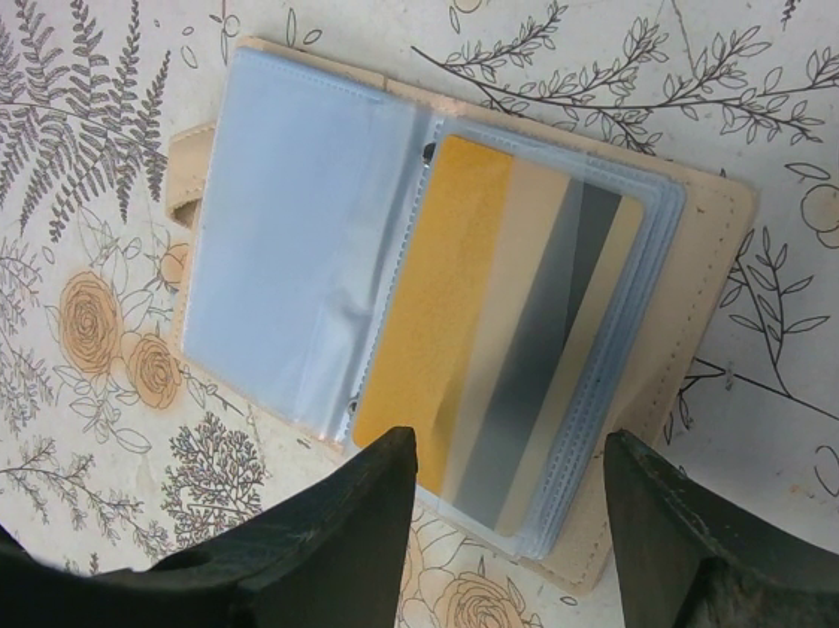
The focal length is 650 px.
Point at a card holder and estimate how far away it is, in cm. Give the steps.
Position in the image: (456, 275)
Opposite edges: (346, 449), (492, 112)
Size in pixels = √((492 - 346)² + (449 - 112)²) = 367 px
Actual size ≈ 10.1 cm
Distance = focal length · actual size / size in pixels = 650 · 10.1 / 367 = 17.9 cm
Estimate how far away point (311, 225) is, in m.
0.181
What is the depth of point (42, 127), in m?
0.248
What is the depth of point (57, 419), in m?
0.260
